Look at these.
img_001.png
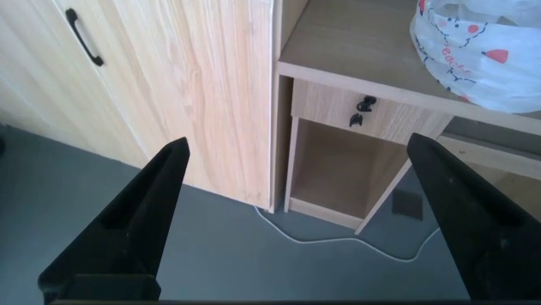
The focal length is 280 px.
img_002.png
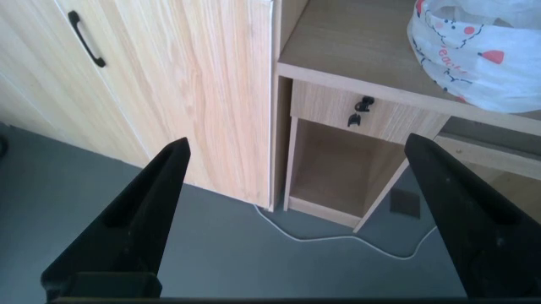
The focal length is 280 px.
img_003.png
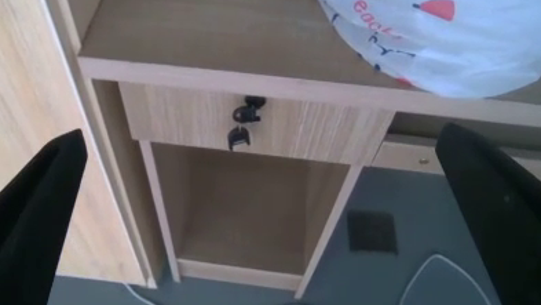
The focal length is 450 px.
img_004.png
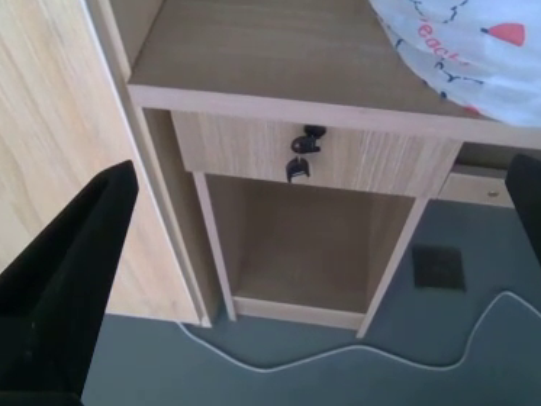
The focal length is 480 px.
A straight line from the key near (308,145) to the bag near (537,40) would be 21.0 centimetres long.
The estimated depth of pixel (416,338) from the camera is 104.4 centimetres.
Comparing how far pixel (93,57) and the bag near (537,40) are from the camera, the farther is pixel (93,57).
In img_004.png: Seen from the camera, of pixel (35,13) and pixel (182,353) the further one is pixel (182,353).
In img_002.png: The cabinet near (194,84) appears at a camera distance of 61.4 centimetres.
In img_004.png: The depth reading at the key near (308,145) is 47.2 centimetres.
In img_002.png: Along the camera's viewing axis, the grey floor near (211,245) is 102.0 centimetres out.
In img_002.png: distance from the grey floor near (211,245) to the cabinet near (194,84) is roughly 62.6 centimetres
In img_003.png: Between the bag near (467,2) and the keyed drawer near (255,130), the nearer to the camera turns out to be the bag.
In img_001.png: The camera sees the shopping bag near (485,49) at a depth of 39.4 centimetres.
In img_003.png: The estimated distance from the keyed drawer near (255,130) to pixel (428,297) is 77.1 centimetres.
